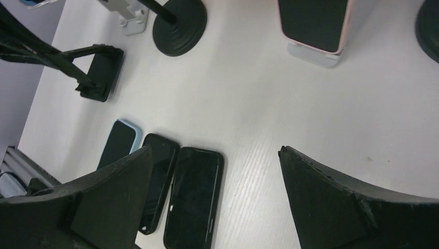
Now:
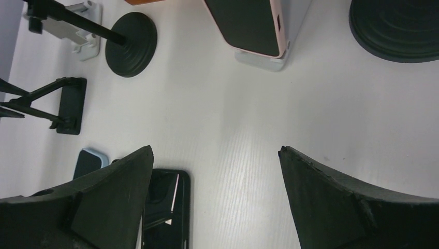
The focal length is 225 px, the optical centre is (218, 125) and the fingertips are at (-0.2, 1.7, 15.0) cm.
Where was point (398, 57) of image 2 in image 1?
out of view
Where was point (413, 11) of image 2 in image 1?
out of view
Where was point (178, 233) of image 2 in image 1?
[207, 210]
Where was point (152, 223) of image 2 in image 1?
[182, 197]
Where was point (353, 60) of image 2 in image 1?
[414, 65]
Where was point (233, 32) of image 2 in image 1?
[293, 24]
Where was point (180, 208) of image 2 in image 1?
[212, 188]
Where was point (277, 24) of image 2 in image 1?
[346, 20]
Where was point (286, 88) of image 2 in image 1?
[337, 85]
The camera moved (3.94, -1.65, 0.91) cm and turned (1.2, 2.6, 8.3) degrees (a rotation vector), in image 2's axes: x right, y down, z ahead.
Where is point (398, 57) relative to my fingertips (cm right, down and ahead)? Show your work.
Match in image 1: out of view, so can't triangulate
Estimated depth ≈ 20.5 cm
Right of the camera ≈ 16.6 cm
Down from the camera ≈ -6.2 cm
From the fingertips = (right, down, depth) − fingertips = (16.6, -6.2, 20.5) − (-0.2, 1.7, 15.0) = (16.8, -7.9, 5.5) cm
Is that point where the fingertips would close? no
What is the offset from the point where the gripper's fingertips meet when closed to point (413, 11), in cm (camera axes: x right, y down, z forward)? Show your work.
Match in image 1: out of view, so can't triangulate
Estimated depth ≈ 19.8 cm
Right of the camera ≈ 17.4 cm
Down from the camera ≈ -10.1 cm
From the fingertips = (right, down, depth) − fingertips = (17.4, -10.1, 19.8) − (-0.2, 1.7, 15.0) = (17.6, -11.8, 4.8) cm
Is that point where the fingertips would close? no
